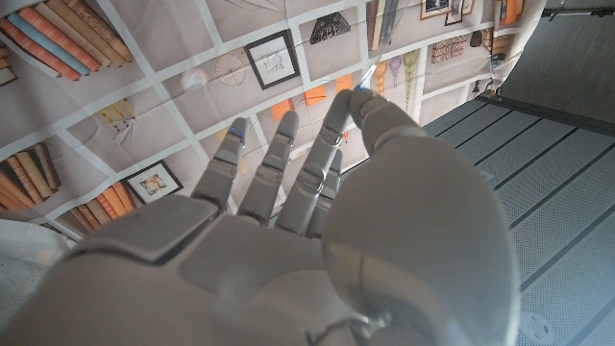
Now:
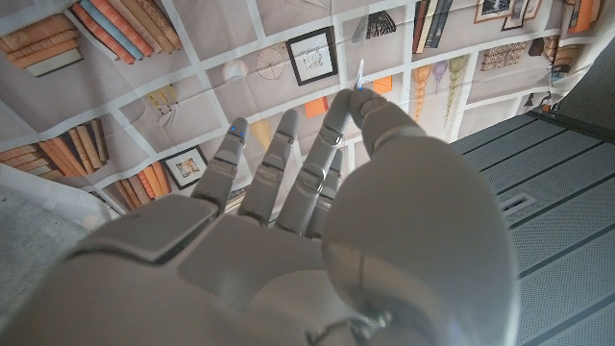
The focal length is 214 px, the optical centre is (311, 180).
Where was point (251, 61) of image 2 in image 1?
[210, 69]
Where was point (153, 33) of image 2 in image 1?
[98, 46]
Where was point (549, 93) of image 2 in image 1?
[491, 79]
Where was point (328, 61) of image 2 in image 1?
[289, 63]
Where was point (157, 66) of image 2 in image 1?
[106, 81]
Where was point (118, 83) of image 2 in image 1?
[63, 101]
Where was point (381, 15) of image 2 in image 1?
[335, 17]
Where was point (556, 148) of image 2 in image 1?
[505, 128]
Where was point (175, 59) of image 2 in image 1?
[127, 72]
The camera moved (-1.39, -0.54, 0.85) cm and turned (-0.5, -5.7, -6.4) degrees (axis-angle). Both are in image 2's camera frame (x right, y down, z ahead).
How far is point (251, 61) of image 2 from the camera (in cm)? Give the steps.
Match in image 1: (210, 69)
Lens distortion: small, but non-square pixels can throw off triangulation
Depth ≈ 48.8 cm
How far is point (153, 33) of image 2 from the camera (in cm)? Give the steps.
Match in image 1: (98, 46)
Lens distortion: small, but non-square pixels can throw off triangulation
Depth ≈ 42.2 cm
